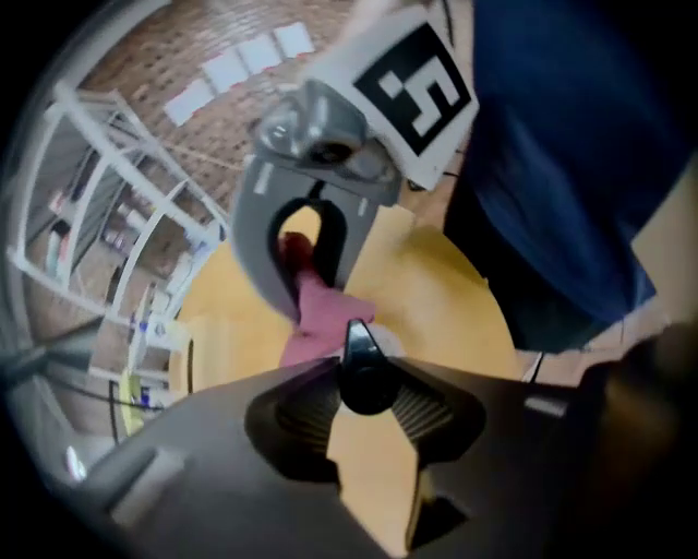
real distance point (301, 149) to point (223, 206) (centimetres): 159.2
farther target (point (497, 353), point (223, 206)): point (223, 206)
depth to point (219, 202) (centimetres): 105.6
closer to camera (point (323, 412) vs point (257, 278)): point (323, 412)
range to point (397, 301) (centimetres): 24.3
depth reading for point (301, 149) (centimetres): 6.7
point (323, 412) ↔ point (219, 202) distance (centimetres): 163.6
